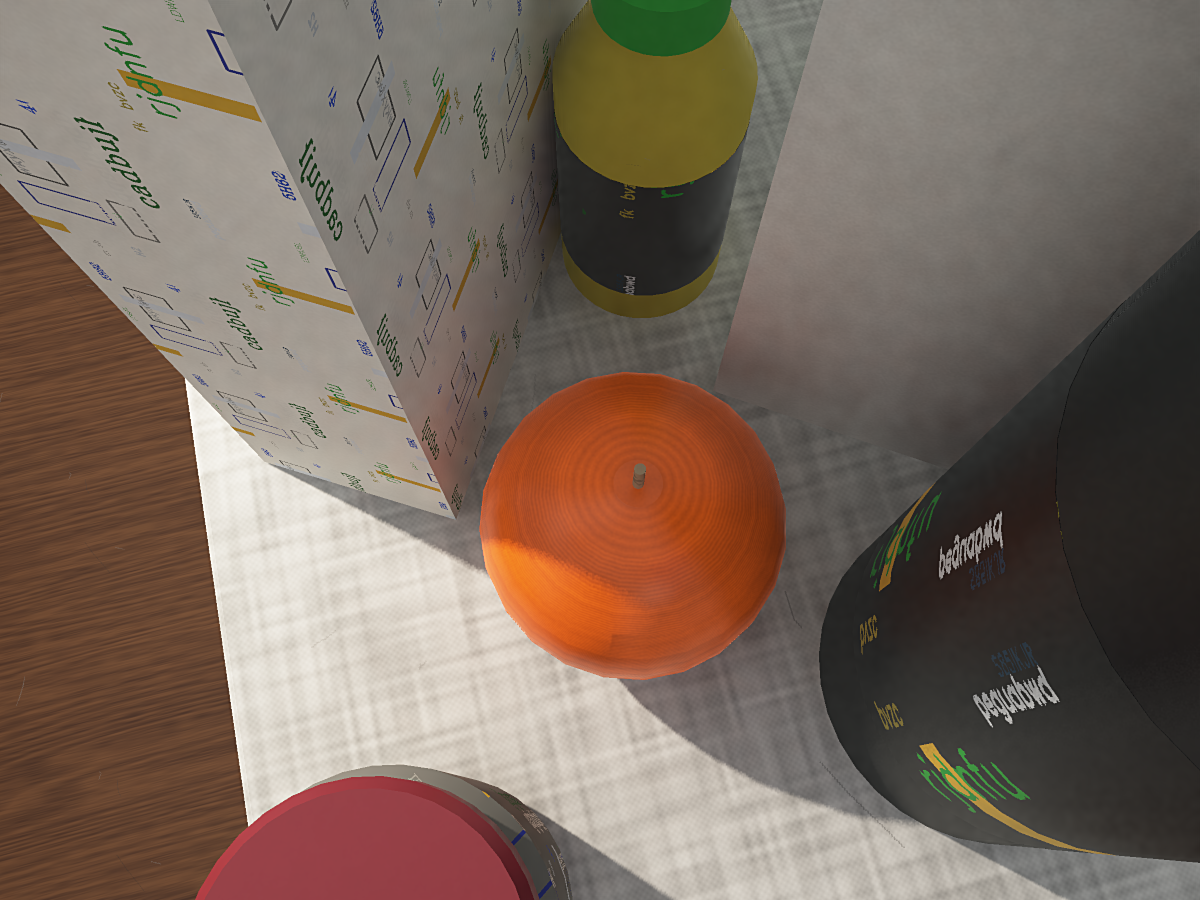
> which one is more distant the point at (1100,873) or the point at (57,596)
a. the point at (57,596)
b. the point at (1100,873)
a.
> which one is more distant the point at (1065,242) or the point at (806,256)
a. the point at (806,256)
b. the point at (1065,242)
a.
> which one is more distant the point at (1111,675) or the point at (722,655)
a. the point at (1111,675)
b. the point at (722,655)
b.
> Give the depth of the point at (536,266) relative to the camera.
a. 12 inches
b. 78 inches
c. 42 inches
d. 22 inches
a.
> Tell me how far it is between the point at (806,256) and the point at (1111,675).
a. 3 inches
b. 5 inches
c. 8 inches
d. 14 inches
b.
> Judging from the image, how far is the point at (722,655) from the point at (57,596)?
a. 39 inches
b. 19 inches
a.
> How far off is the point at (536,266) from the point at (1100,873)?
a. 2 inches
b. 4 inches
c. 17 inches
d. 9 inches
d.
